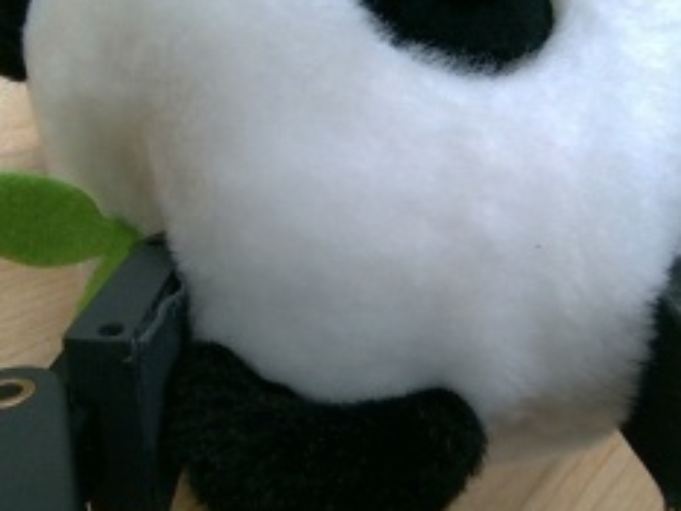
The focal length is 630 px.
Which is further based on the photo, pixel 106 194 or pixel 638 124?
pixel 106 194

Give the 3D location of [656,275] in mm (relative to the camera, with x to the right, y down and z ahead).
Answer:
(40, 3, 81)

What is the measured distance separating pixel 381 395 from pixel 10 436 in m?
0.051

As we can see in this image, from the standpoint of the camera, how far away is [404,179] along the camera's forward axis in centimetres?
8.5

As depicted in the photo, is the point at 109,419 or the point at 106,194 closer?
the point at 109,419

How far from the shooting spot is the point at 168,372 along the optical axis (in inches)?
3.15

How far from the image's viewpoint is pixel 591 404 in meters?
0.088

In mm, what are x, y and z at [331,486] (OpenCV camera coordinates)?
(-1, 32, 87)

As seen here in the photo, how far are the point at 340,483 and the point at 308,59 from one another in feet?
0.190

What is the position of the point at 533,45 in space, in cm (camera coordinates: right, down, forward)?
(2.6, -2.8, 8.6)

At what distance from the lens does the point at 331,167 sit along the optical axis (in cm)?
8.5

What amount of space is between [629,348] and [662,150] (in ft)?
0.090

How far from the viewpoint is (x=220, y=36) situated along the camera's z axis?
86mm

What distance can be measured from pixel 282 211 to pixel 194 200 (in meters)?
0.015

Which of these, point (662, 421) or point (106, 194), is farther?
point (106, 194)

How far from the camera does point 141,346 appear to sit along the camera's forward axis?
0.234 ft

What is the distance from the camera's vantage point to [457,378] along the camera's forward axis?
0.306 feet

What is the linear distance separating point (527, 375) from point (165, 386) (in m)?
0.052

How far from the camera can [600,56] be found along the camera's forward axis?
3.36 inches

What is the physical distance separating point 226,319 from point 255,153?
0.023m

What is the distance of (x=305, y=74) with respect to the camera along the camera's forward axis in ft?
0.278
